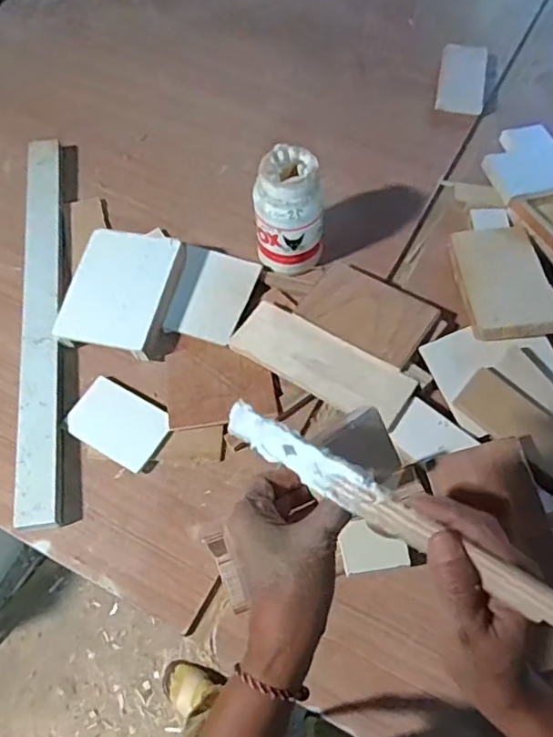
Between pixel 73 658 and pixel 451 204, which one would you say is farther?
pixel 73 658

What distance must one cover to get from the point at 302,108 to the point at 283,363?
1.458 feet

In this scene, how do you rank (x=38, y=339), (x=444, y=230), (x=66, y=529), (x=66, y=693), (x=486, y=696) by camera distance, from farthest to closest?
(x=66, y=693)
(x=444, y=230)
(x=38, y=339)
(x=66, y=529)
(x=486, y=696)

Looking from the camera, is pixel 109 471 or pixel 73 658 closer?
pixel 109 471

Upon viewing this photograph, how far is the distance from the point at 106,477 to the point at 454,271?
47.2cm

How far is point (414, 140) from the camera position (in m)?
0.869

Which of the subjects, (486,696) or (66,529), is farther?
(66,529)

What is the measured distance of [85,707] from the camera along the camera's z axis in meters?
1.171

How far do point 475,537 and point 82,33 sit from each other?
1017mm

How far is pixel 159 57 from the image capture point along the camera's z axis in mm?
960

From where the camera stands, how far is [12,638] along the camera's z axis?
1247 mm

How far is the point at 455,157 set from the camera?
84.2 cm

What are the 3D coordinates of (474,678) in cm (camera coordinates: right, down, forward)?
(10.3, 16.2, 29.1)

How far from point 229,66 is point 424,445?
0.674 m

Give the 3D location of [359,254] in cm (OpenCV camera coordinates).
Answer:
(10.5, -14.0, 77.0)

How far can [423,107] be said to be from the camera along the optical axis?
90.2 centimetres

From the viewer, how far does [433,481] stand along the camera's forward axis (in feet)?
1.906

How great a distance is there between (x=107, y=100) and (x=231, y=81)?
187 mm

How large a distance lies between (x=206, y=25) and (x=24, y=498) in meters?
0.793

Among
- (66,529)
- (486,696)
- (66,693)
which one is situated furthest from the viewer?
(66,693)

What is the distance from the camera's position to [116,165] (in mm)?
856

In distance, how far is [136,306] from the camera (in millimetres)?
688

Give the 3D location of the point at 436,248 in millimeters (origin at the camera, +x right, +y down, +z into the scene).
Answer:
(201, -147, 764)
